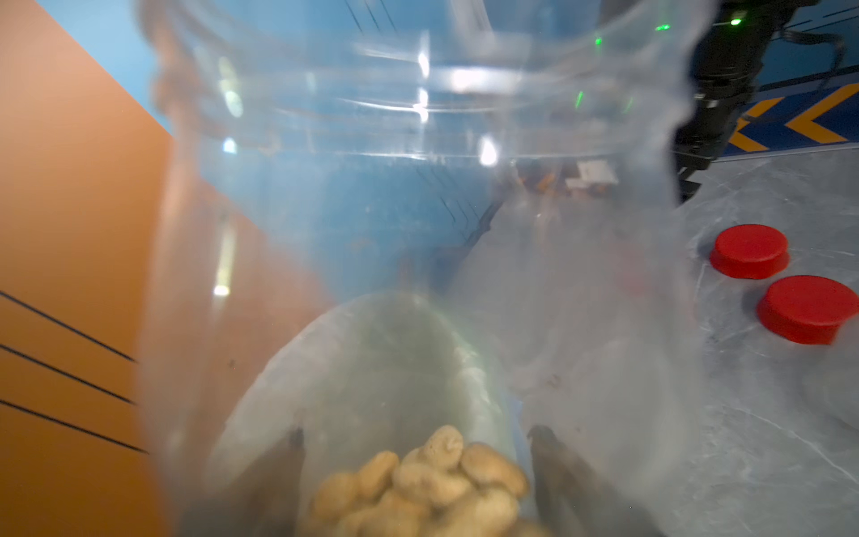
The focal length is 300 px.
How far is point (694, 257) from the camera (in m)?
0.449
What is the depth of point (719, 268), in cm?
41.7
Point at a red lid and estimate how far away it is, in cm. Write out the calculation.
Location: (750, 254)
Edge pixels: (749, 224), (749, 279)
Span in pixels = 279 - 224 = 55 px
Physical span ≈ 7.1 cm
Depth = focal length × physical span / span in pixels = 300 × 7.1 / 55 = 38.7 cm
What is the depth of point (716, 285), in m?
0.411
